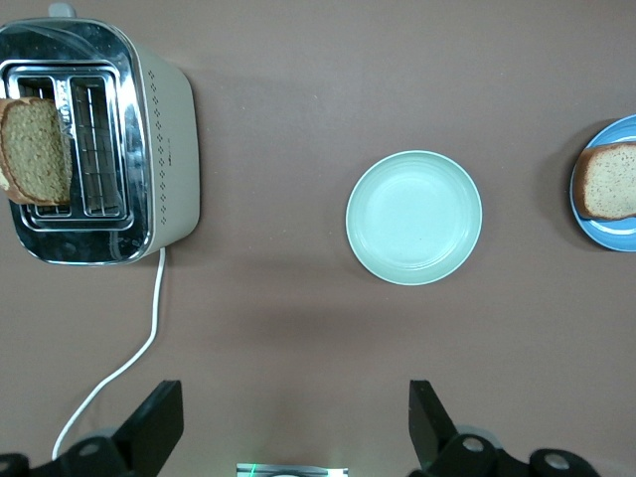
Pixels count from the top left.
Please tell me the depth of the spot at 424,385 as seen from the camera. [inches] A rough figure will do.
6
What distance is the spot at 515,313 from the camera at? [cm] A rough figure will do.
61
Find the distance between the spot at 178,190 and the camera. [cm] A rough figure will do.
48
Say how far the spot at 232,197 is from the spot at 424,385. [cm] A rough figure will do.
49
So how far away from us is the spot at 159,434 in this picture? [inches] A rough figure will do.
5
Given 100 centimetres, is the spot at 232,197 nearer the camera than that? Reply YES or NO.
YES.
